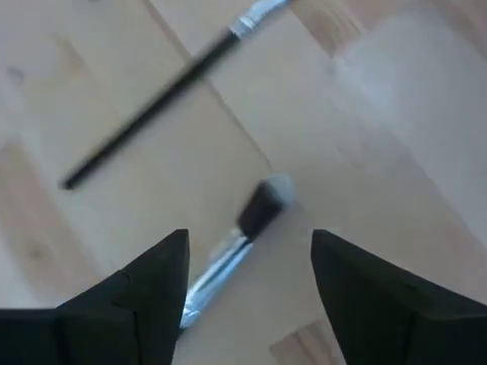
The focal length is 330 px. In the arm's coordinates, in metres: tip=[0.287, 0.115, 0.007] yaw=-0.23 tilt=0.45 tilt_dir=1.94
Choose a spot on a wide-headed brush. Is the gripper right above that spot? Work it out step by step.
Wide-headed brush: at (251, 211)
Spot straight below the gripper: (261, 229)
Gap right in the image ≈ -0.004 m
Gap up in the image ≈ 0.008 m
Image right, in the arm's axes = (cos(yaw), sin(yaw)) = (cos(-0.23), sin(-0.23)) = (0.974, -0.228)
Image up, in the arm's axes = (-sin(yaw), cos(yaw)) = (0.228, 0.974)
Move = gap right · image right + gap up · image up = -0.004 · (0.974, -0.228) + 0.008 · (0.228, 0.974) = (-0.002, 0.009) m
New position = tip + move = (0.287, 0.115) + (-0.002, 0.009) = (0.285, 0.124) m
Length of the move = √((-0.002)² + 0.009²) = 0.009 m
Lined up (within 0.02 m)? 0.009 < 0.02, so yes
